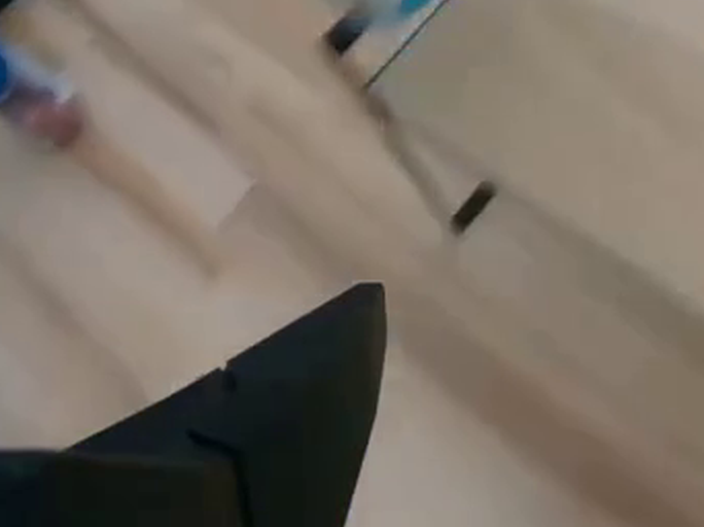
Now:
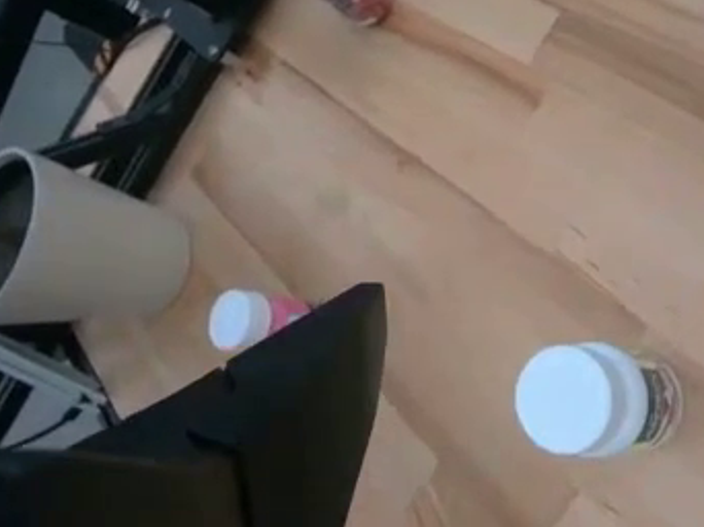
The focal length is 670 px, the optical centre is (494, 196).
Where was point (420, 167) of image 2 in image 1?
[73, 326]
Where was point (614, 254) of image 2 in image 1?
hidden
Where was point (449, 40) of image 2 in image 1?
[136, 184]
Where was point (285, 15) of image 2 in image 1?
out of view
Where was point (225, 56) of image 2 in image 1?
out of view
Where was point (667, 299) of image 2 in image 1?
hidden
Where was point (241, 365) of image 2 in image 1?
on the gripper
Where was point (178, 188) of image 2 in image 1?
out of view
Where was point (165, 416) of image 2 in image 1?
on the gripper
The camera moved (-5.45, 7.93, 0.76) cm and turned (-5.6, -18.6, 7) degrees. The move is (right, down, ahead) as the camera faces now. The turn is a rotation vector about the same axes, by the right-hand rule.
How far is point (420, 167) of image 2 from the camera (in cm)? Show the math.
Match in image 1: (73, 326)
Lens distortion: small
Without the rotation = (73, 326) rotated by (5.6, 18.6, -7) degrees = (348, 278)
Shift in y = 278 - 167 = 111 px
Pixels from centre = 278 - 196 = 82 px
Depth = (focal length × move down - pixels from centre × move ahead) / shift = (670 × 7.93 - 82 × 0.76) / 111 = (5313.1 - 62.32) / 111 = 5250.78 / 111 = 47.3 cm
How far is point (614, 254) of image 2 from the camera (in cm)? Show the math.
Match in image 1: hidden, so can't triangulate
Depth by eye ≈ 37.9 cm
